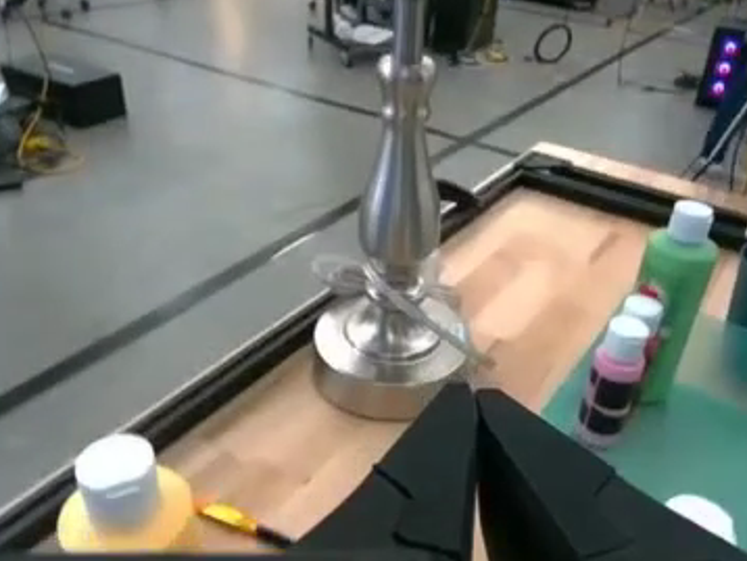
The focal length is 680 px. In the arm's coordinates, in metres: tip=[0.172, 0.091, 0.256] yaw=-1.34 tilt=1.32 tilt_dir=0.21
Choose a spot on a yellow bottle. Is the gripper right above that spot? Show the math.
Yellow bottle: at (126, 516)
Spot straight below the gripper: below the image
Error right in the image ≈ -0.105 m
Error up in the image ≈ 0.074 m
Image right, in the arm's axes = (cos(yaw), sin(yaw)) = (cos(-1.34), sin(-1.34)) = (0.229, -0.973)
Image up, in the arm's axes = (-sin(yaw), cos(yaw)) = (0.973, 0.229)
Move = error right × image right + error up × image up = -0.105 × (0.229, -0.973) + 0.074 × (0.973, 0.229) = (0.048, 0.119) m
Goal = tip + move = (0.172, 0.091) + (0.048, 0.119) = (0.220, 0.210) m
Length of the move = √(0.048² + 0.119²) = 0.128 m
Lined up (within 0.02 m)? 0.128 ≥ 0.02, so no
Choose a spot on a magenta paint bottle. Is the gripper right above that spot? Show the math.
Magenta paint bottle: at (612, 391)
Spot straight below the gripper: below the image
Error right in the image ≈ 0.132 m
Error up in the image ≈ 0.247 m
Image right, in the arm's axes = (cos(yaw), sin(yaw)) = (cos(-1.34), sin(-1.34)) = (0.229, -0.973)
Image up, in the arm's axes = (-sin(yaw), cos(yaw)) = (0.973, 0.229)
Move = error right × image right + error up × image up = 0.132 × (0.229, -0.973) + 0.247 × (0.973, 0.229) = (0.271, -0.072) m
Goal = tip + move = (0.172, 0.091) + (0.271, -0.072) = (0.443, 0.019) m
Length of the move = √(0.271² + (-0.072)²) = 0.280 m
Lined up (within 0.02 m)? 0.280 ≥ 0.02, so no
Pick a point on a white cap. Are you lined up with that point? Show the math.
White cap: at (117, 464)
Spot straight below the gripper: below the image
Error right in the image ≈ -0.109 m
Error up in the image ≈ 0.085 m
Image right, in the arm's axes = (cos(yaw), sin(yaw)) = (cos(-1.34), sin(-1.34)) = (0.229, -0.973)
Image up, in the arm's axes = (-sin(yaw), cos(yaw)) = (0.973, 0.229)
Move = error right × image right + error up × image up = -0.109 × (0.229, -0.973) + 0.085 × (0.973, 0.229) = (0.058, 0.126) m
Goal = tip + move = (0.172, 0.091) + (0.058, 0.126) = (0.230, 0.217) m
Length of the move = √(0.058² + 0.126²) = 0.139 m
Lined up (within 0.02 m)? 0.139 ≥ 0.02, so no
